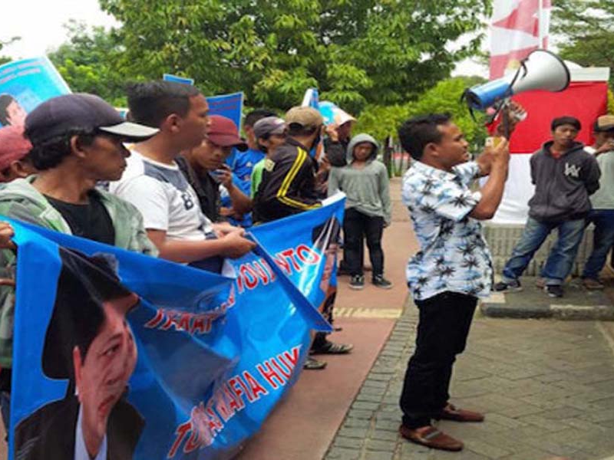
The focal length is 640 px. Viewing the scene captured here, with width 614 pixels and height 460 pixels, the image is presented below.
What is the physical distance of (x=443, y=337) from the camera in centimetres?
318

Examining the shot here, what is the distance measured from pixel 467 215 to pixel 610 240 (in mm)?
3834

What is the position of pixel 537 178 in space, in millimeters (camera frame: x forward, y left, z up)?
(5987, -2155, 484)

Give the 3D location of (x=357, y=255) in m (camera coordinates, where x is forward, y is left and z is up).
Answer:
(7.03, -0.55, -0.28)

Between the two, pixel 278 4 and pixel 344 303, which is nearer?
pixel 344 303

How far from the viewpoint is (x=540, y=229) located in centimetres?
598

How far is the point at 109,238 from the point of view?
2186 mm

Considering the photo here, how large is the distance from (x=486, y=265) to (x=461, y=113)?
2752cm

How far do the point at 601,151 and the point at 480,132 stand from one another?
30.1m

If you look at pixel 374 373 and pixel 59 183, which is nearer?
pixel 59 183

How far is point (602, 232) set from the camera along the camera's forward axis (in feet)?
20.3

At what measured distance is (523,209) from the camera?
6769 mm

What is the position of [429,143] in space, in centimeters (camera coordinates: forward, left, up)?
(314, -60, 42)

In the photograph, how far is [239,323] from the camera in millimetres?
3157

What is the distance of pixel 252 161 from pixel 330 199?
199cm

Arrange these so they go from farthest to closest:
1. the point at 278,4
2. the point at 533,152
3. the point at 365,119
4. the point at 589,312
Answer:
the point at 365,119 → the point at 278,4 → the point at 533,152 → the point at 589,312

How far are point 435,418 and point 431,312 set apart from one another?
2.35 ft

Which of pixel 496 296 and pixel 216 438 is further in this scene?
pixel 496 296

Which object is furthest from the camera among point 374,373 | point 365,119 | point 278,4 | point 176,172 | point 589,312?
point 365,119

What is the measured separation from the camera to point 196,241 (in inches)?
105

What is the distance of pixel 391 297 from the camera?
6.50m

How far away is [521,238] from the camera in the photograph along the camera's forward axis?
6.20 m

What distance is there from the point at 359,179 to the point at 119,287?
16.4ft
